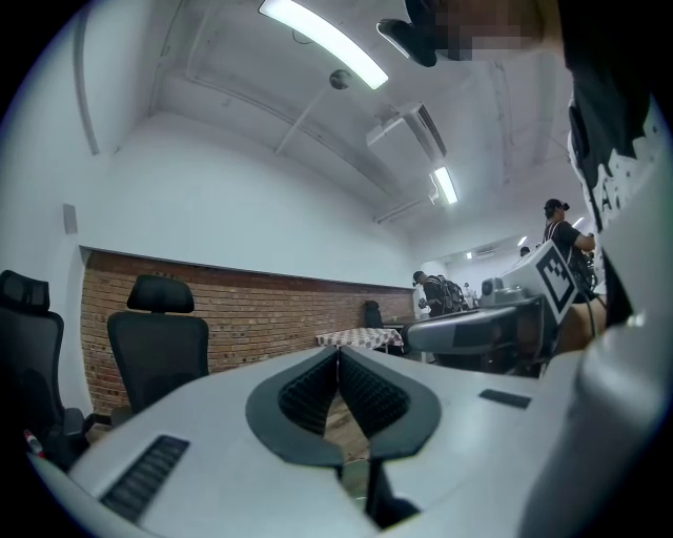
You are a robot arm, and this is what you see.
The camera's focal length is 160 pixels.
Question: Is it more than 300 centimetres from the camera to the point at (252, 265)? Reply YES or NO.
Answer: NO

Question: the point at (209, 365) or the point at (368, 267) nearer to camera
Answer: the point at (209, 365)

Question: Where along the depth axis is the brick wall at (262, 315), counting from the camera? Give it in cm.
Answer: ~148 centimetres

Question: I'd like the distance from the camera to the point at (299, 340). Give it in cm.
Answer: ~168 centimetres

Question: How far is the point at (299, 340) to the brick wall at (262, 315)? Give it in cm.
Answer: ~51 centimetres

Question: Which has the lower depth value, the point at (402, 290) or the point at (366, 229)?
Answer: the point at (366, 229)

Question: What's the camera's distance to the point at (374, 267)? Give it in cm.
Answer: ~281 centimetres

